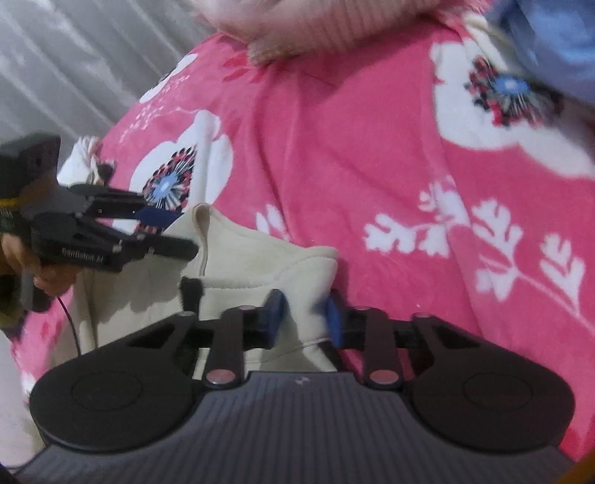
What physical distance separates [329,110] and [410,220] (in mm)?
131

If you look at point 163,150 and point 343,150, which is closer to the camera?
point 343,150

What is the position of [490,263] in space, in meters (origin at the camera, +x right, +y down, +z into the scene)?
(0.105, 0.018, 0.127)

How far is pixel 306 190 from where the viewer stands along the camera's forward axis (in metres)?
0.199

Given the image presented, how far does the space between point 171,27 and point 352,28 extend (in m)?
1.297

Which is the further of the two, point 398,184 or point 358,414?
point 398,184

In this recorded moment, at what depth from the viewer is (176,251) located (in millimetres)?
184

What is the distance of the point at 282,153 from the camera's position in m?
0.231

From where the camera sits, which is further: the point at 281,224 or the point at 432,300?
the point at 281,224

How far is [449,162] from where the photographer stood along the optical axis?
6.38 inches

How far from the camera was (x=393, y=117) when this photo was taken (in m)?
0.197

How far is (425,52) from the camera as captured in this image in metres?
0.217

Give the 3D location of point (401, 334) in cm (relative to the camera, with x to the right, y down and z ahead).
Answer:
(3.3, 3.4, 8.2)

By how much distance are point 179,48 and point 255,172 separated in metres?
1.360

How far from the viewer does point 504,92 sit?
163 mm

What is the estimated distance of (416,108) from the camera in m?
0.192

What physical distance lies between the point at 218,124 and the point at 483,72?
0.960 ft
